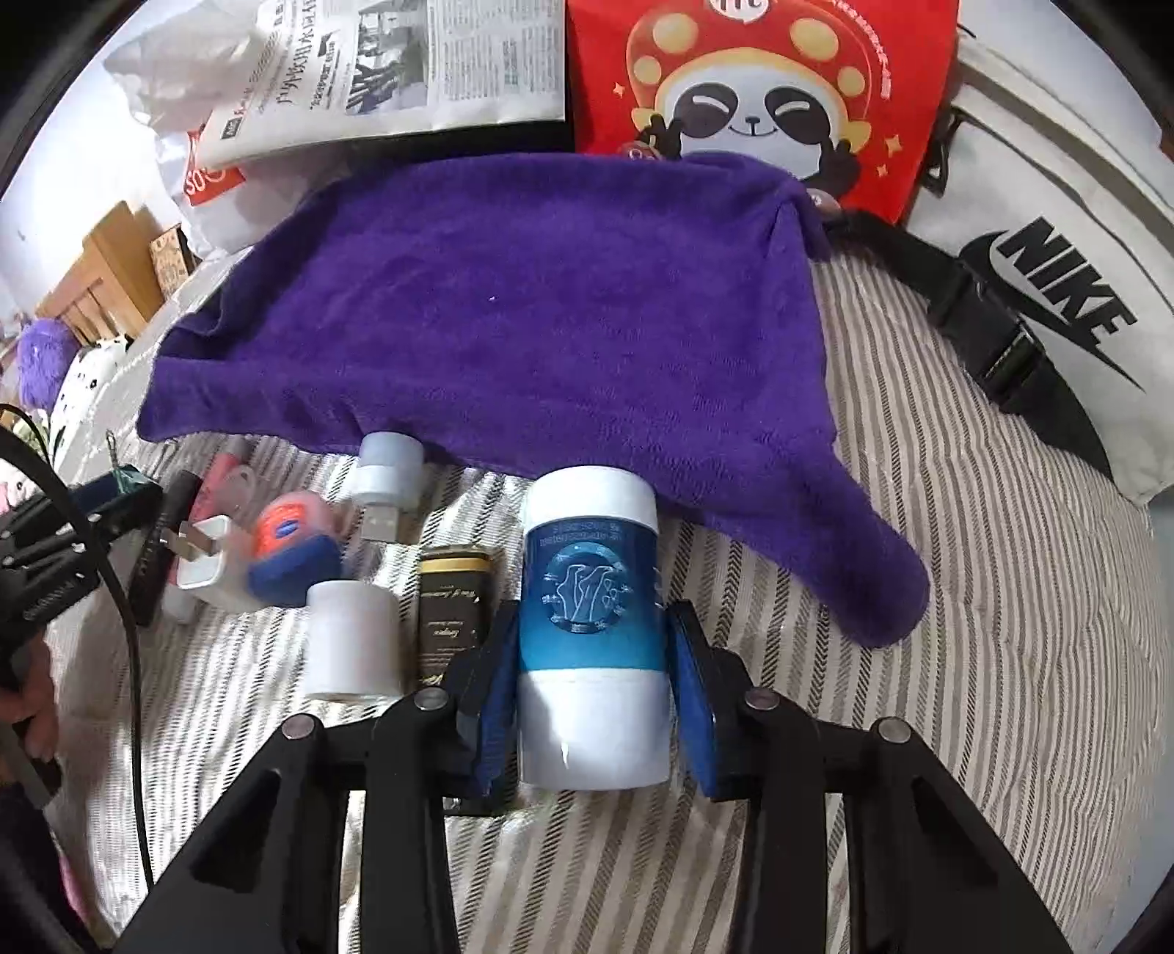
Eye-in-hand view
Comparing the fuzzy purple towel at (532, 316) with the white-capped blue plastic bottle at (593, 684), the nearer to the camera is the white-capped blue plastic bottle.
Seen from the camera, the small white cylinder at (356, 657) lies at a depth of 4 inches.
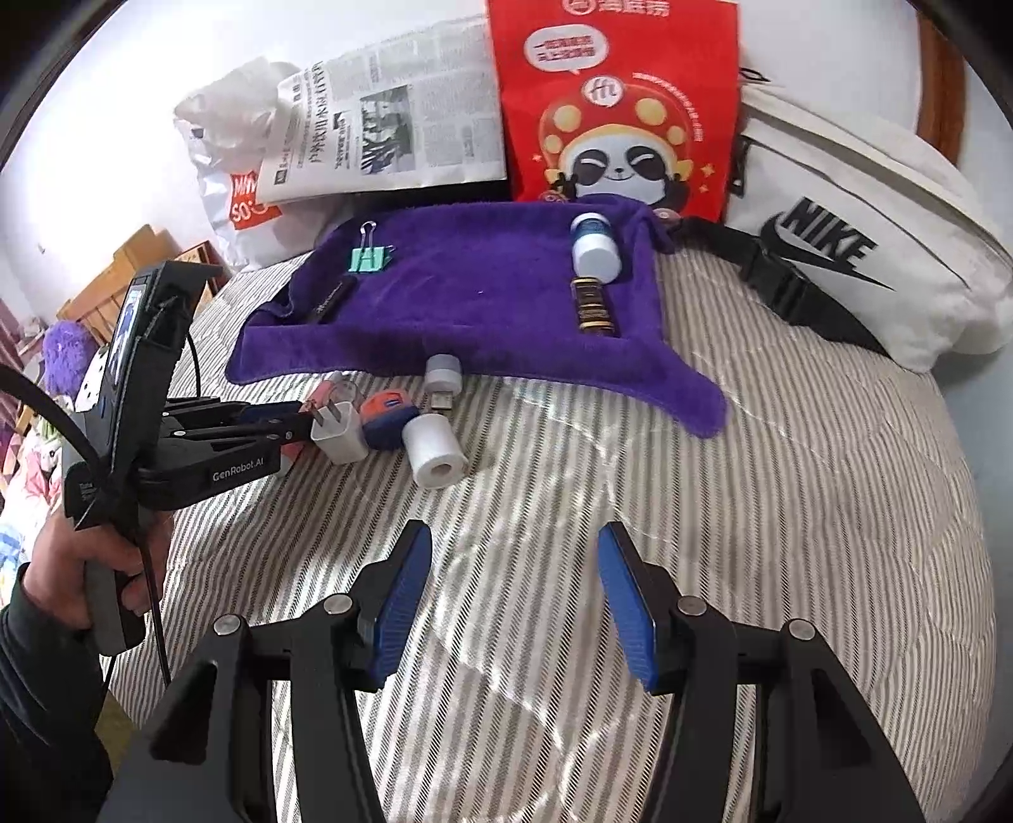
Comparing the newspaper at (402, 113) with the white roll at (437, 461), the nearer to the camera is the white roll.
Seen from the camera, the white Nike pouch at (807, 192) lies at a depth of 9 inches.
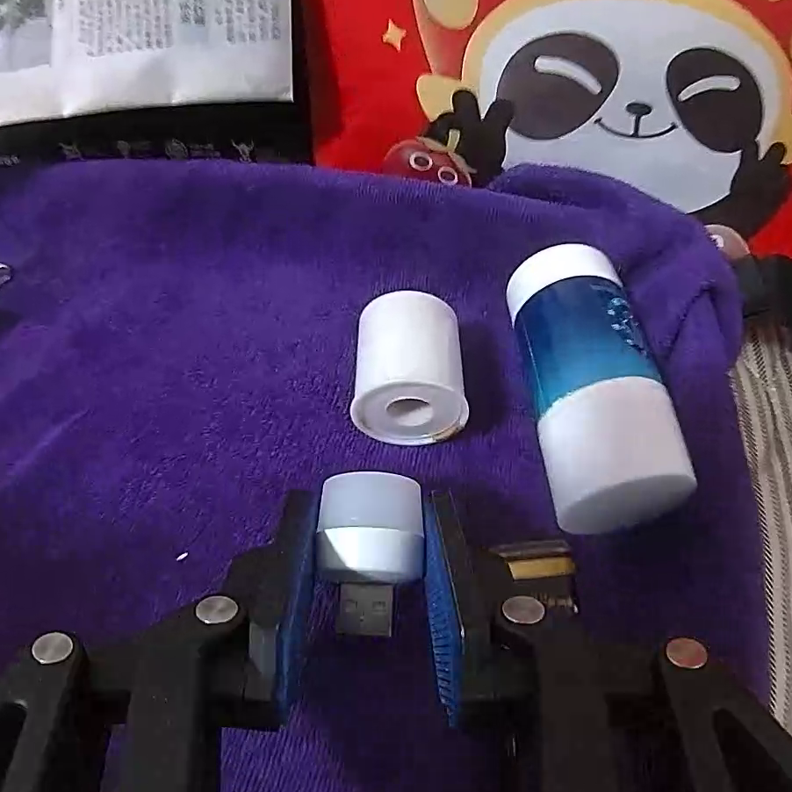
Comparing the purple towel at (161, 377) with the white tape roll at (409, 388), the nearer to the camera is the white tape roll.
